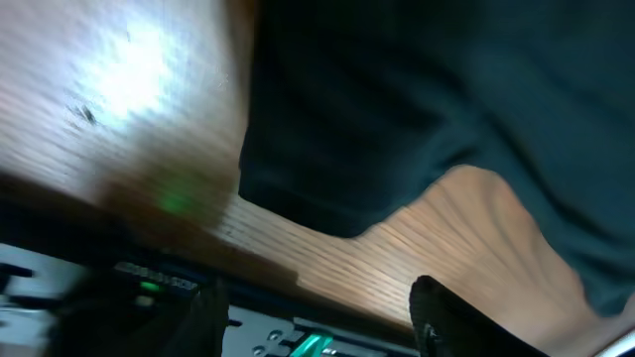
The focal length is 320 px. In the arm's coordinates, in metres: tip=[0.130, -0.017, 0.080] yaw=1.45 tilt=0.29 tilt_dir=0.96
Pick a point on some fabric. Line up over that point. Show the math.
Fabric: pixel (409, 87)
Where the gripper would land: (273, 146)
Error right in the image ≈ 0.073 m
Error up in the image ≈ 0.027 m
Image right, in the arm's axes = (cos(yaw), sin(yaw)) = (cos(1.45), sin(1.45)) = (0.121, 0.993)
Image up, in the arm's axes = (-sin(yaw), cos(yaw)) = (-0.993, 0.121)
Move = error right · image right + error up · image up = 0.073 · (0.121, 0.993) + 0.027 · (-0.993, 0.121) = (-0.018, 0.076) m
Goal = tip + move = (0.130, -0.017) + (-0.018, 0.076) = (0.112, 0.059) m
Length of the move = √((-0.018)² + 0.076²) = 0.078 m
Already lined up (within 0.02 m)? 0.078 ≥ 0.02, so no
